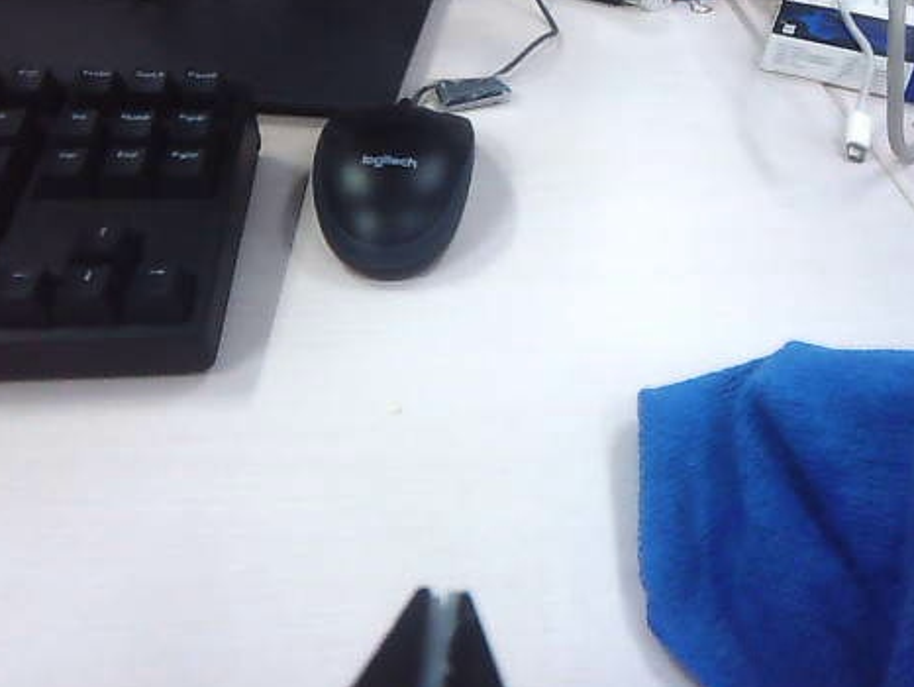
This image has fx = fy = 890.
What depth would a depth sensor at the camera report for the black mouse at (395,185)? (in cm) Tell me briefly. Answer: Around 32.2 cm.
How far does the rag at (887,528) lie from the point of view of this shot? (in cm) Answer in a sentence. Answer: The rag at (887,528) sits about 22.2 cm away.
Planning a pinch grasp on the black mouse at (395,185): how wide is it? (in cm) Tell me briefly. Answer: 5.7 cm wide.
